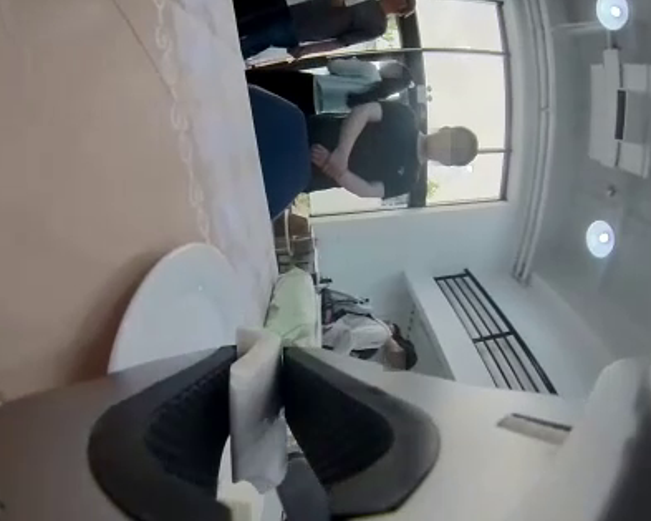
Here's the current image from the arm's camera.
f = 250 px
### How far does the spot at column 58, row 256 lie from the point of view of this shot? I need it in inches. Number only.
1.9

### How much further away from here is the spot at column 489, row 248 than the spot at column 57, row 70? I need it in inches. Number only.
176.4

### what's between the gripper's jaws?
a whitish, flat-looking object

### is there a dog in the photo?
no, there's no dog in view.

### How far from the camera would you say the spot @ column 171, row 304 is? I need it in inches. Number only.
4.0

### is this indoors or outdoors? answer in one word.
indoors

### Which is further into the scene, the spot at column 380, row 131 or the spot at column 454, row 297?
spot at column 454, row 297

